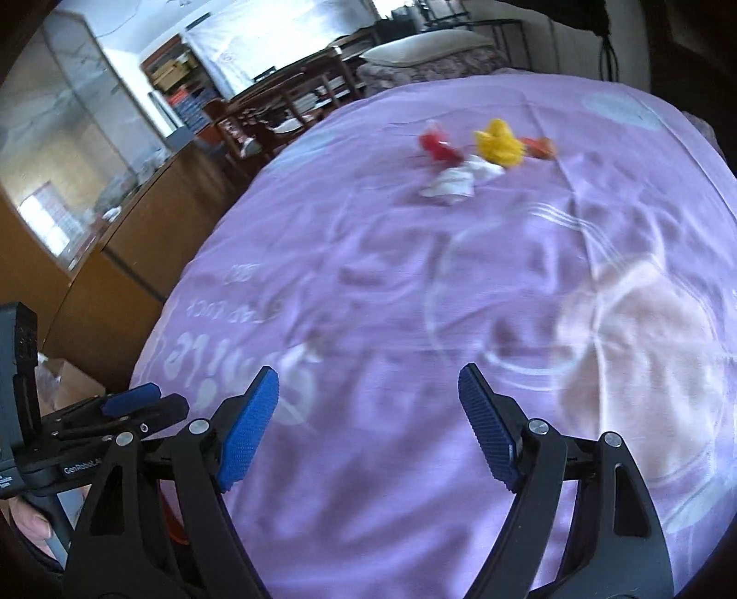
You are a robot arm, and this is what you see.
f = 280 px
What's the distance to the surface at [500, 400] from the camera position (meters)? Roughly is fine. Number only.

0.08

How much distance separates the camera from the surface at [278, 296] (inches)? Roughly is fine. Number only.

10

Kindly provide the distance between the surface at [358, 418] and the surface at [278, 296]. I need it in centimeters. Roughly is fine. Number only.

15

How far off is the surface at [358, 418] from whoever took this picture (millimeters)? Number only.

166

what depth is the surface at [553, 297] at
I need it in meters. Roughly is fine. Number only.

0.16

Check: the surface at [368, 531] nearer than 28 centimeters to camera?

yes

